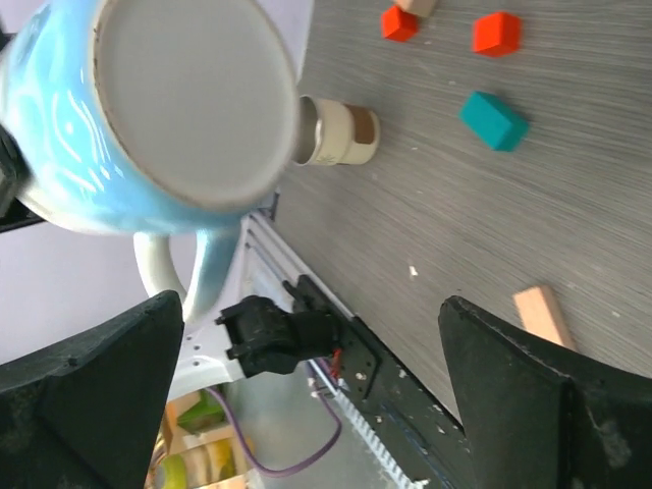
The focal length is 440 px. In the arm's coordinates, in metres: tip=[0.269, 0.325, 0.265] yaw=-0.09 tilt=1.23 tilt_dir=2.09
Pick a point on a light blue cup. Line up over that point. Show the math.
Light blue cup: at (139, 89)
Spot straight below the gripper: (643, 280)
Error right in the image ≈ 0.004 m
Error up in the image ≈ 0.061 m
Image right, in the arm's axes = (cos(yaw), sin(yaw)) = (cos(-0.09), sin(-0.09)) = (0.996, -0.090)
Image up, in the arm's axes = (-sin(yaw), cos(yaw)) = (0.090, 0.996)
Move = error right × image right + error up × image up = 0.004 × (0.996, -0.090) + 0.061 × (0.090, 0.996) = (0.009, 0.060) m
Target = tip + move = (0.269, 0.325) + (0.009, 0.060) = (0.278, 0.385) m
Length of the move = √(0.009² + 0.060²) = 0.061 m
Already lined up (within 0.02 m)? 0.061 ≥ 0.02, so no
